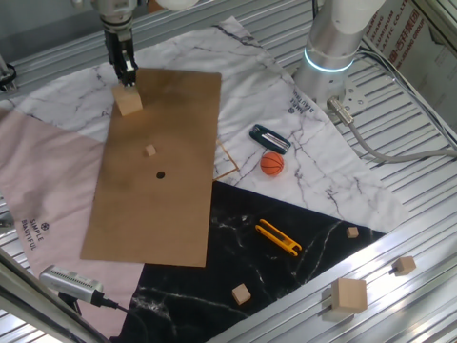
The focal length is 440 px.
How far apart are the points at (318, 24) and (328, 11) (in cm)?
5.6
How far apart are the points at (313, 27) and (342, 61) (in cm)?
10.8
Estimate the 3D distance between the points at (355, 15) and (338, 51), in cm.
11.1
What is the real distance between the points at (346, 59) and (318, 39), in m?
0.088
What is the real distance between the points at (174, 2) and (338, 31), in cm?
39.2
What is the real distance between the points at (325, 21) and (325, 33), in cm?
2.9
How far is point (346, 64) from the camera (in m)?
1.075
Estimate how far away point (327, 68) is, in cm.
107.3
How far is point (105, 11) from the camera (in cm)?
89.8
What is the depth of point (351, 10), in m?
0.907
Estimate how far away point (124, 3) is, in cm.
89.4
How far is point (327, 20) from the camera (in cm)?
96.6
